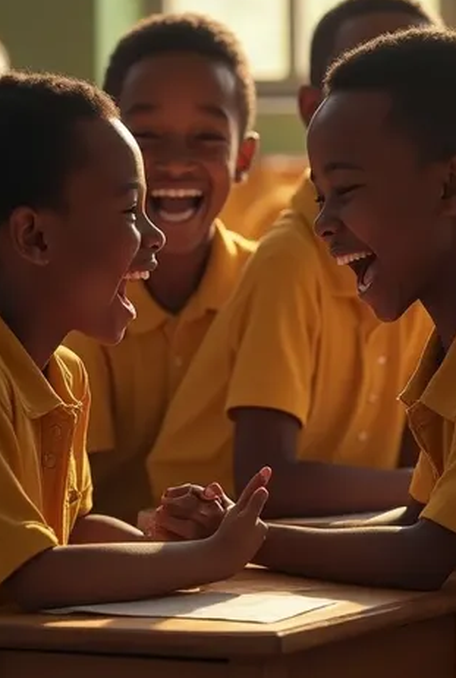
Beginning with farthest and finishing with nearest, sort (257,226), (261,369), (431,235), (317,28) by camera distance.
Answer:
(257,226) > (317,28) > (261,369) > (431,235)

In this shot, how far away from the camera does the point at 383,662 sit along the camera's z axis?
6.37ft

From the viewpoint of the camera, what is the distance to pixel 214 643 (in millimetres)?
1730

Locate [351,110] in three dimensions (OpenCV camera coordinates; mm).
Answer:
(138, -256, 2274)

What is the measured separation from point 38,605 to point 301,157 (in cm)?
435

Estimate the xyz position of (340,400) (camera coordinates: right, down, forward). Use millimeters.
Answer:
(172, 94, 3099)

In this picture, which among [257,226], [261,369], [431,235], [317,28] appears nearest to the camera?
[431,235]

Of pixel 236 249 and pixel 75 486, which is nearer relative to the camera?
pixel 75 486

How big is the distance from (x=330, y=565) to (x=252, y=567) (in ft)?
0.46

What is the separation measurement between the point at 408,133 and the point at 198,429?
3.07ft

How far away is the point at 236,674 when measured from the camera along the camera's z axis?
174cm

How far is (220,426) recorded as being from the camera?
307 centimetres

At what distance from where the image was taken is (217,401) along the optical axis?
10.1 feet

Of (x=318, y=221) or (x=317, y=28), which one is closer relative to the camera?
(x=318, y=221)

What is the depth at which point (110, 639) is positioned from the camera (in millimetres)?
1775

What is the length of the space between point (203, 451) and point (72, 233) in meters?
0.87

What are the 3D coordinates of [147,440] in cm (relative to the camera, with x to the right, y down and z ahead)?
(-13, 16, 319)

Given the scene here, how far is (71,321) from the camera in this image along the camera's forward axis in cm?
226

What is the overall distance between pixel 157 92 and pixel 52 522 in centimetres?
114

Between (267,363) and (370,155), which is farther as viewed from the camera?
(267,363)

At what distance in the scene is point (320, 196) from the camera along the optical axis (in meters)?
2.37

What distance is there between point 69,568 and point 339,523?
545mm

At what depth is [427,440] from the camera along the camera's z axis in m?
2.27
